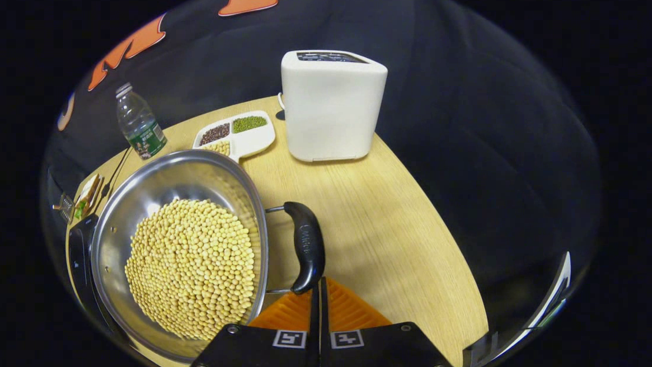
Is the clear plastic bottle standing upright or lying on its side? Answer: Standing upright
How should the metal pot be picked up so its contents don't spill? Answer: Grip it firmly by its black handle and keep it level while lifting slowly.
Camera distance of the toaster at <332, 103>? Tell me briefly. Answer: Somewhere near 210 millimeters.
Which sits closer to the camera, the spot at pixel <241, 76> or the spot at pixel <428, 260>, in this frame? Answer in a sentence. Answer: It's the spot at pixel <428, 260>.
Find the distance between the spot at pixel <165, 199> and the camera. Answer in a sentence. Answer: The spot at pixel <165, 199> sits about 204 millimeters away.
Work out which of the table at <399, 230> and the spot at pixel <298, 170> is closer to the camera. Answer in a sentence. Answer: Pretty sure it's the table at <399, 230>.
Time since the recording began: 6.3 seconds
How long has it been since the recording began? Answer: It has been 6.3 seconds since the recording began.
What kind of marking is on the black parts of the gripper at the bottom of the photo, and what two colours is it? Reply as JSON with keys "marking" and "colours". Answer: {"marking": "square fiducial tags", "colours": ["black", "white"]}
